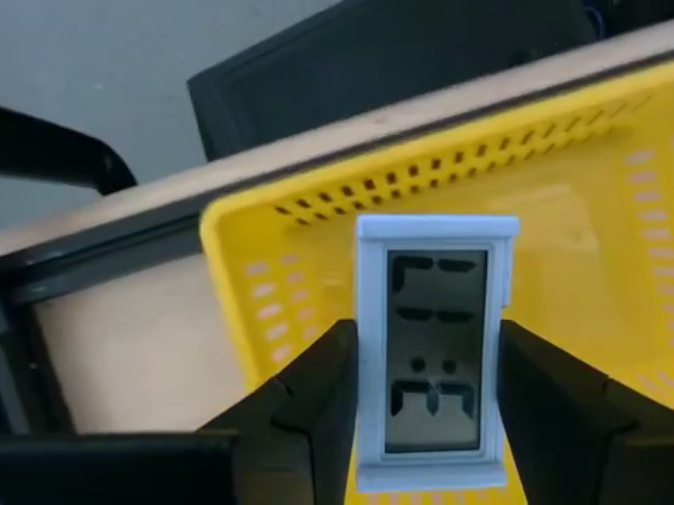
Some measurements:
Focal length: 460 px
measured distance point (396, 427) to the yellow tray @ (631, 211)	12.5 cm
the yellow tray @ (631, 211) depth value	16.0 cm
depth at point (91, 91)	77.7 cm
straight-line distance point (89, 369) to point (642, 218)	23.0 cm
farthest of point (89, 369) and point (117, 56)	Point (117, 56)
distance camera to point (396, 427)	10.2 cm
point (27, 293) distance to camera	18.9 cm
